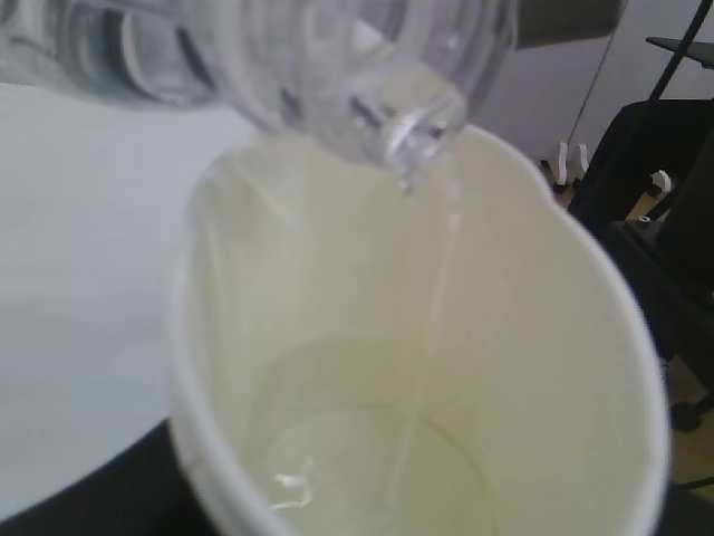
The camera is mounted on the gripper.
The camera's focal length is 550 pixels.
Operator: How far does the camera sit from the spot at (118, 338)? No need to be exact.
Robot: 10in
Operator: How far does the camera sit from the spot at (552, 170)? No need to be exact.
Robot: 78in
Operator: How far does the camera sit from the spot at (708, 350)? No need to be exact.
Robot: 10in
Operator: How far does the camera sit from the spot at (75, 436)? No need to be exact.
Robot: 8in
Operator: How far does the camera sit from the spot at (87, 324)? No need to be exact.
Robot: 10in
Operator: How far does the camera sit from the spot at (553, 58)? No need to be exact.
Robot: 67in
